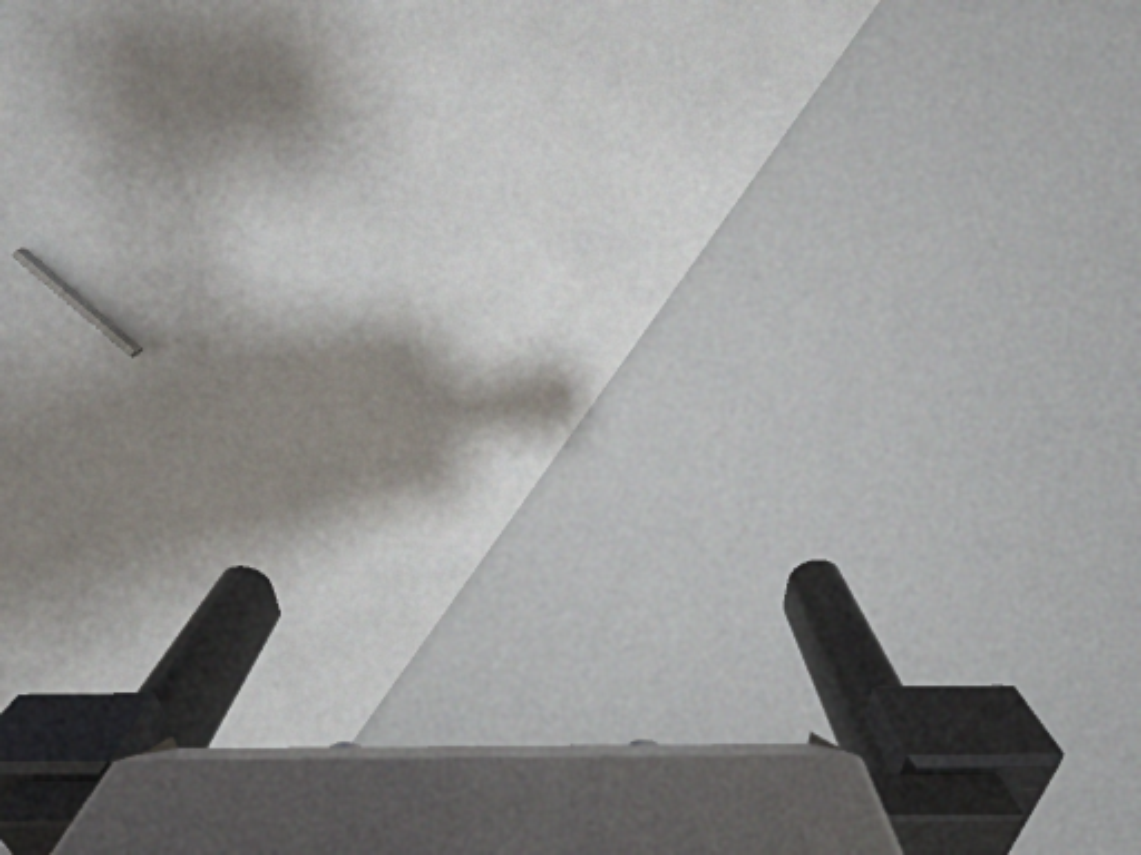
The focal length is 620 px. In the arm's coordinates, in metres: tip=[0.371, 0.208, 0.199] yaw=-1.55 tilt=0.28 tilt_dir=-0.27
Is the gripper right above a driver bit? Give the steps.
Driver bit: pixel (76, 301)
Going straight down, the gripper lands at: (526, 441)
Error right in the picture ≈ -0.153 m
Error up in the picture ≈ 0.057 m
Picture right, in the arm's axes = (cos(yaw), sin(yaw)) = (cos(-1.55), sin(-1.55)) = (0.021, -1.000)
Picture up, in the arm's axes = (-sin(yaw), cos(yaw)) = (1.000, 0.021)
Move = error right · picture right + error up · picture up = -0.153 · (0.021, -1.000) + 0.057 · (1.000, 0.021) = (0.054, 0.154) m
Target = tip + move = (0.371, 0.208) + (0.054, 0.154) = (0.425, 0.362) m
Distance to move = √(0.054² + 0.154²) = 0.163 m
Lined up (within 0.02 m)? 0.163 ≥ 0.02, so no
